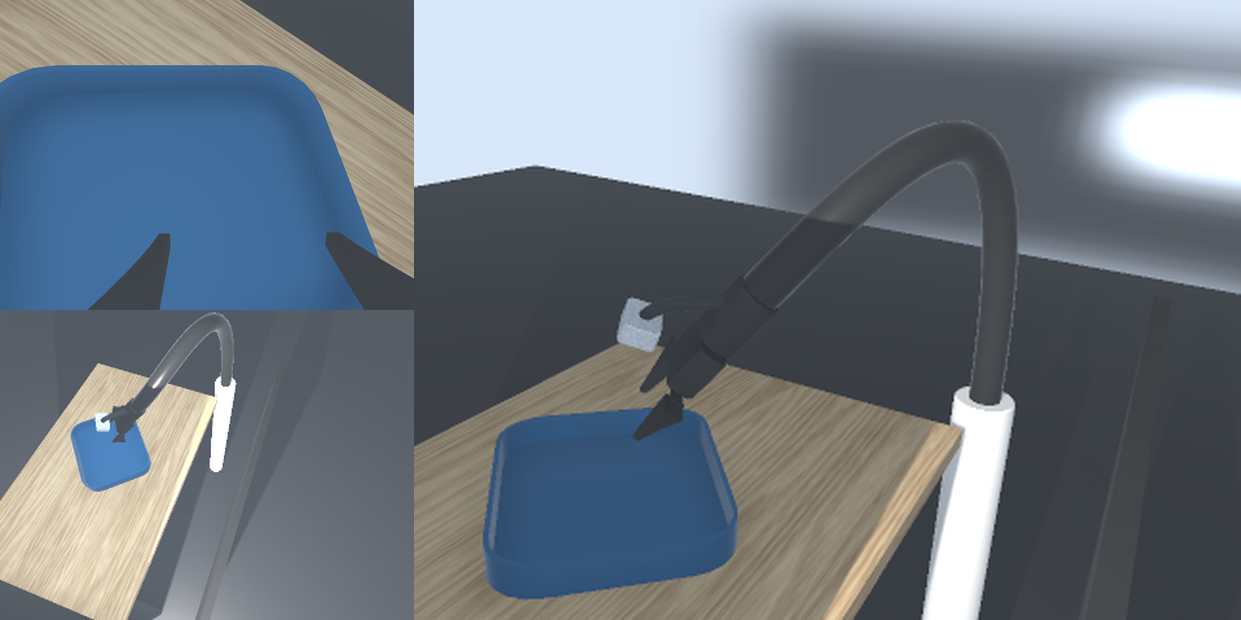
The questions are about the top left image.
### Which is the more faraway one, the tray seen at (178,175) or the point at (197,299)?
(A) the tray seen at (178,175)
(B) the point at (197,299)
A

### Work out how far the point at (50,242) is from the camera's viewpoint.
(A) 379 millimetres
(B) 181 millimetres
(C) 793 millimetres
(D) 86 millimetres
B

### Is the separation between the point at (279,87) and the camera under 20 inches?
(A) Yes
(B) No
A

